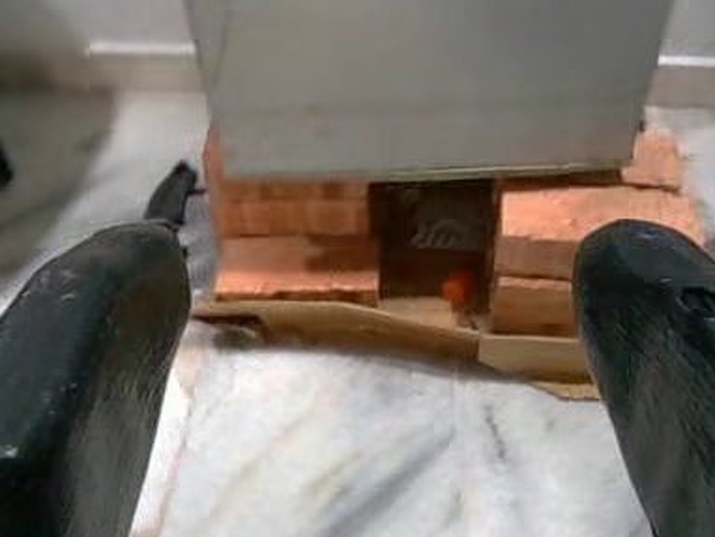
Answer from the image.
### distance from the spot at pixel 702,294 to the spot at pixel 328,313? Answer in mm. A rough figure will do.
Around 826 mm.

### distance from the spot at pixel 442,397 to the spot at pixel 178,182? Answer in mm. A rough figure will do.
Around 530 mm.

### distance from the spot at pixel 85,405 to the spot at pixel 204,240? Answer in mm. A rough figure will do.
Around 1022 mm.

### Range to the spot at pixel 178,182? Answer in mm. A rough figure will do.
About 1146 mm from the camera.

